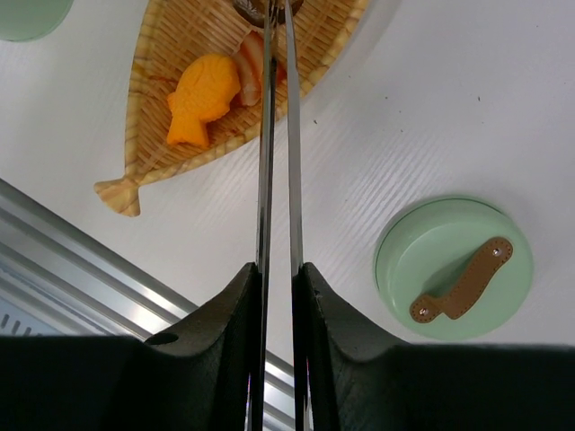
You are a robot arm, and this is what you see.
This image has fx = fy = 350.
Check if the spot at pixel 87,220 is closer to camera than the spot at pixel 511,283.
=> no
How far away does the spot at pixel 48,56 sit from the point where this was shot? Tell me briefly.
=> Looks like 0.246 meters.
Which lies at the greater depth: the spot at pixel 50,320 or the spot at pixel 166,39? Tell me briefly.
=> Farther: the spot at pixel 50,320
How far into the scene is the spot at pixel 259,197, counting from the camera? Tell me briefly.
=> About 0.263 meters.
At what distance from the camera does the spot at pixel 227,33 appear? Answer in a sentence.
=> It's roughly 0.224 meters from the lens.
